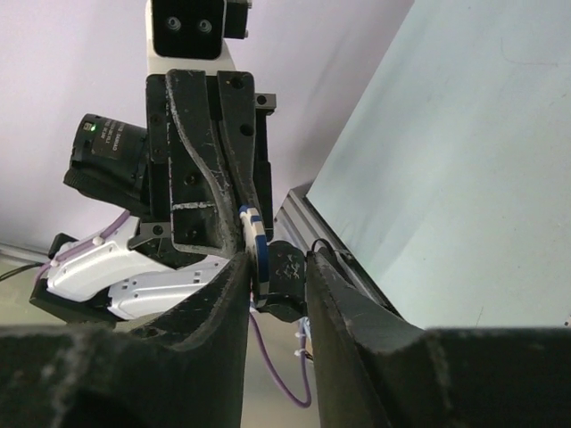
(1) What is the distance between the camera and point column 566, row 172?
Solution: Approximately 33.9cm.
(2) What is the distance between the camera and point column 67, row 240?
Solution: Approximately 48.5cm.
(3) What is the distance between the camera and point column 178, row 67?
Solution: Approximately 23.5cm.
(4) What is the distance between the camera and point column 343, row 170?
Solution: Approximately 65.5cm.
